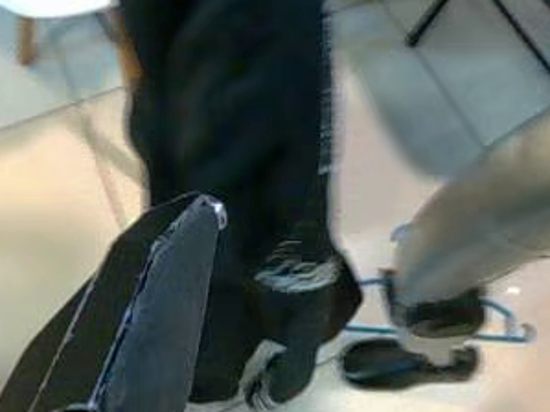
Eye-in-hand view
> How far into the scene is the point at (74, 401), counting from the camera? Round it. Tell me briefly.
0.07 metres or so.
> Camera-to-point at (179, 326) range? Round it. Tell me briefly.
About 0.09 metres from the camera.
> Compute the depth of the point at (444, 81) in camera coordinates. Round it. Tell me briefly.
Approximately 1.21 metres.
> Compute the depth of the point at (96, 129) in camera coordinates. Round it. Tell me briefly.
Close to 1.19 metres.
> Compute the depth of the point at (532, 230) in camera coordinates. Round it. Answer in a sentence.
It's roughly 0.46 metres from the lens.
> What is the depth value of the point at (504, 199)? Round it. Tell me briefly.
Approximately 0.46 metres.
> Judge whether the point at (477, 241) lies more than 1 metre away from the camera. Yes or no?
No.
